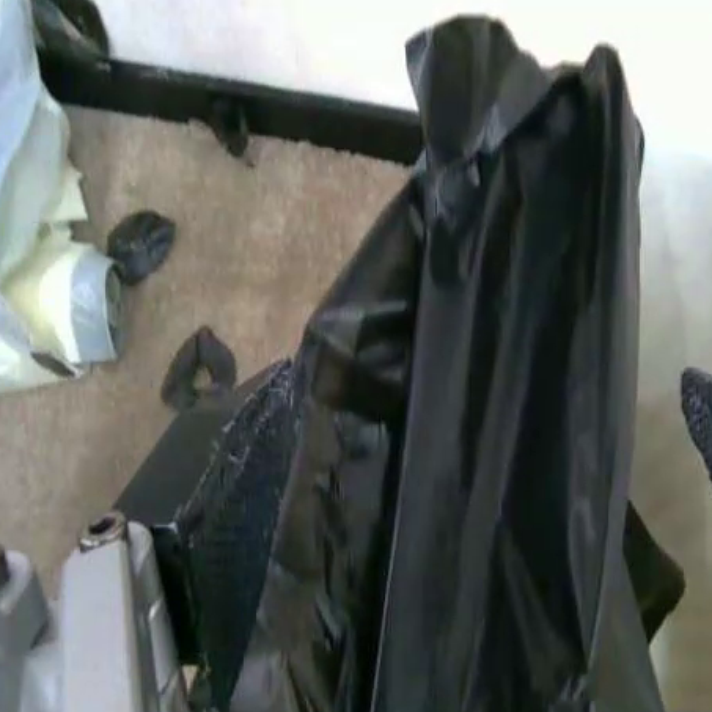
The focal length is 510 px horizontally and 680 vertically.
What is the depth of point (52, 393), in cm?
46.0
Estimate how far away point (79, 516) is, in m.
0.43
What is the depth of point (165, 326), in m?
0.48
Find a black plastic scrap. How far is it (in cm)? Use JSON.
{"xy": [140, 241], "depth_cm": 49.4}
